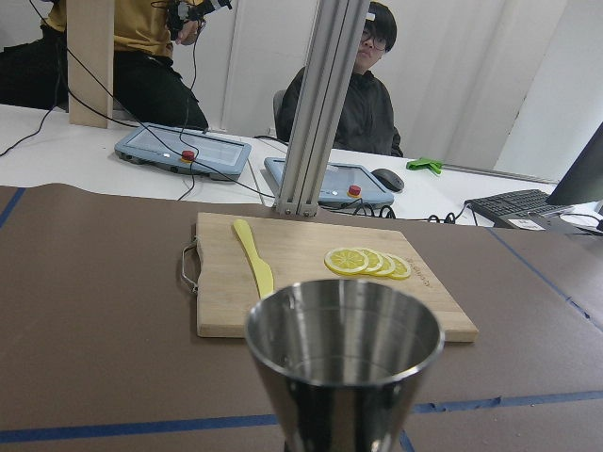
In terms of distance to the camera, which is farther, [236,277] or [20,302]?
[236,277]

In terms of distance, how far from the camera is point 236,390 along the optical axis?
1.291 feet

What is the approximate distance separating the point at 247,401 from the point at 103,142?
902 mm

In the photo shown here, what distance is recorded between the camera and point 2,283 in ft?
1.459

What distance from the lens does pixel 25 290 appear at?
44.4 centimetres

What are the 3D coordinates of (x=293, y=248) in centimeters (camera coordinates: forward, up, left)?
(59.7, -2.7, 1.2)

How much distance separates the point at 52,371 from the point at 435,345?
1.064ft

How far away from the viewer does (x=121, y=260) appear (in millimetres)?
520

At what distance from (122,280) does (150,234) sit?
0.102m

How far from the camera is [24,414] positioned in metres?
0.330

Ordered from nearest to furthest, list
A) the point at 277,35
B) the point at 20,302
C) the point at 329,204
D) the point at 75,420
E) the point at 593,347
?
the point at 75,420 → the point at 20,302 → the point at 593,347 → the point at 329,204 → the point at 277,35

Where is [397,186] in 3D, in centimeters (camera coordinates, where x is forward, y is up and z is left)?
(122.5, 11.6, -26.6)

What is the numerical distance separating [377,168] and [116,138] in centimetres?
75.4

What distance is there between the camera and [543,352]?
0.545 metres

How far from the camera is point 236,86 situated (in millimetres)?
2481

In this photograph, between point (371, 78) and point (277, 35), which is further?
point (277, 35)

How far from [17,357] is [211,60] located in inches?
89.03

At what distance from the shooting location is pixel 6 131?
101.6 cm

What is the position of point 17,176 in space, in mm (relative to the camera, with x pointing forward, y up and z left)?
(848, 101, 553)

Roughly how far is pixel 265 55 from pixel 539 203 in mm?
1691

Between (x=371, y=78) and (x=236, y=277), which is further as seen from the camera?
(x=371, y=78)

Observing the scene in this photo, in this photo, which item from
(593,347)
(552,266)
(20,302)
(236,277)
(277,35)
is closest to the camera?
(20,302)

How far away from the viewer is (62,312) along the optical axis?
0.430m
